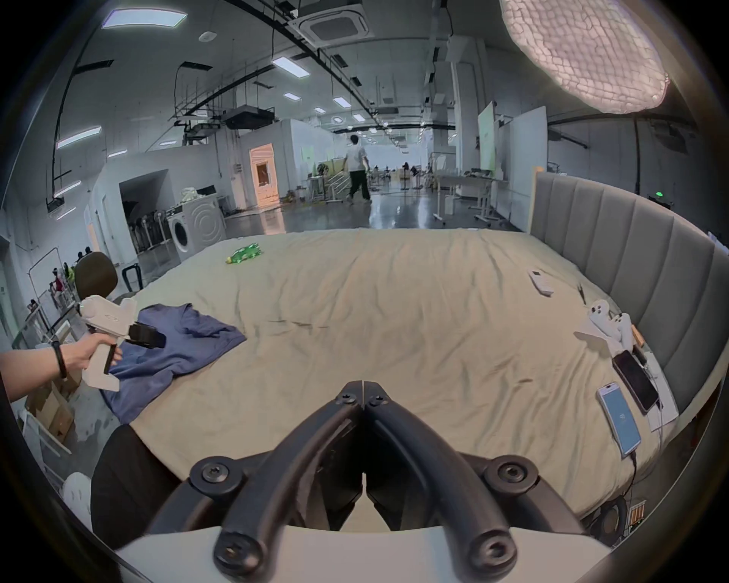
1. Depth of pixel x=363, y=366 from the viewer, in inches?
Maybe 13.7 inches.
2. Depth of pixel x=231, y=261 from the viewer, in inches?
Maybe 33.0 inches.
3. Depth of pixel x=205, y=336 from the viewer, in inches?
Maybe 16.4 inches.
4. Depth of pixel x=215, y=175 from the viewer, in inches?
Maybe 223.1 inches.
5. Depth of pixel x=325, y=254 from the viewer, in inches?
Maybe 31.7 inches.
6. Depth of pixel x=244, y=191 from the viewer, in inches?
Maybe 256.8 inches.
